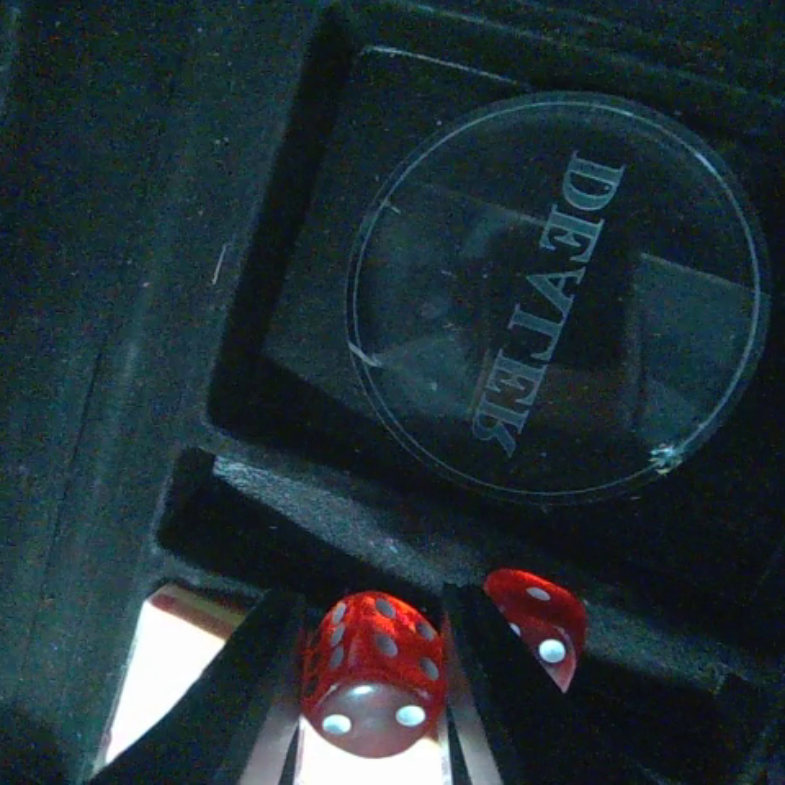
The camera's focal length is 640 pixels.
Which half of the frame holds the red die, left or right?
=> Right.
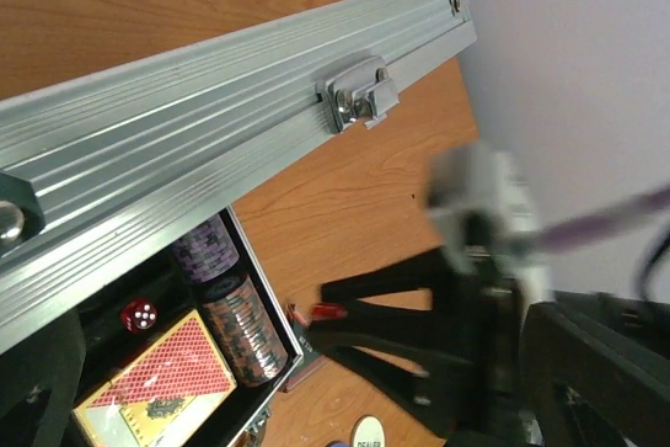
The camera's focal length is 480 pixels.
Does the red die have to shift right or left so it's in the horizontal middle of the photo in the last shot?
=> Right.
